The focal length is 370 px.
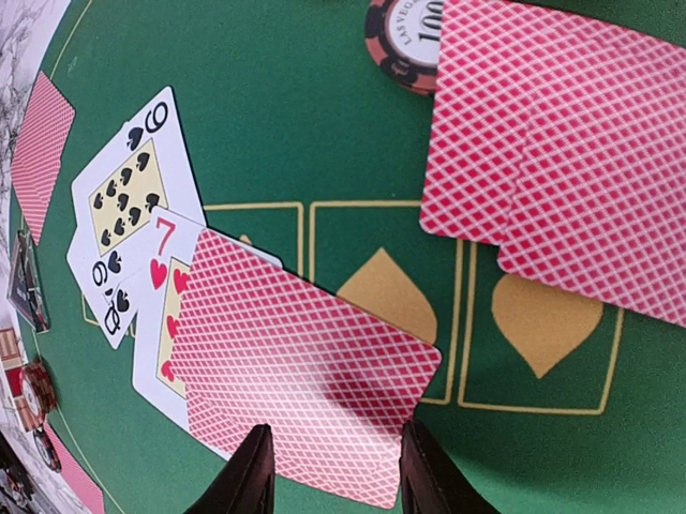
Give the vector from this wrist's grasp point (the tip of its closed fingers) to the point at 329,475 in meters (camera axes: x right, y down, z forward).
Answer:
(-0.003, 0.024, 0.018)

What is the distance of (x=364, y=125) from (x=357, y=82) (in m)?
0.01

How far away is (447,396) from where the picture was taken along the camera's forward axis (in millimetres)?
95

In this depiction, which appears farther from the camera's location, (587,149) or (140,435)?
(140,435)

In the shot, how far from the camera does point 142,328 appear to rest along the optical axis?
142 mm

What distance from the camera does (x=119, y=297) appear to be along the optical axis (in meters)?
0.15

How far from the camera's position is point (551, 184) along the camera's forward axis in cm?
7.5

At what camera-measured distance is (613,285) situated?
7.2cm

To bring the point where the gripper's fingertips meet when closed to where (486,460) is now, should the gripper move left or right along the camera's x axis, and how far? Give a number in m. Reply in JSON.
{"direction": "right", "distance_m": 0.044}

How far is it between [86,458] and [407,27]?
0.984ft

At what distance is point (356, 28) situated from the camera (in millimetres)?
96

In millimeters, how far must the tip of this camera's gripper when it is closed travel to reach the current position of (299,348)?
31

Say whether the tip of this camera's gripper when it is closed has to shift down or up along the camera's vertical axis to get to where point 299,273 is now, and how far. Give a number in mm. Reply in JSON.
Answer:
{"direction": "up", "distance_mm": 46}

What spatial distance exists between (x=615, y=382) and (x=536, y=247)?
0.05 metres

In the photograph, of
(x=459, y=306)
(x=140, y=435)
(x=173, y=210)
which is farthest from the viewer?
(x=140, y=435)

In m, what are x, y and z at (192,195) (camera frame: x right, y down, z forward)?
(-0.050, -0.021, 0.124)

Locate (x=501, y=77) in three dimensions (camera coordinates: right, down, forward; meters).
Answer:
(0.040, -0.043, 0.076)

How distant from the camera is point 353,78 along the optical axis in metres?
0.10

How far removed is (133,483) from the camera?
0.546 ft

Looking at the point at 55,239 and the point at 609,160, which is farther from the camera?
the point at 55,239

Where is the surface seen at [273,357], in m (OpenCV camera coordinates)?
(-0.019, 0.033, 0.115)

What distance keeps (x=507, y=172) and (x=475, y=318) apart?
1.49 inches

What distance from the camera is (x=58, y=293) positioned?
176mm

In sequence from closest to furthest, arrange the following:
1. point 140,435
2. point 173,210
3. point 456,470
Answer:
point 456,470
point 173,210
point 140,435

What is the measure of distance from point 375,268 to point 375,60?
0.184 ft

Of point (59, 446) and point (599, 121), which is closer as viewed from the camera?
point (599, 121)

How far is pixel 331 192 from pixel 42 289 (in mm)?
211
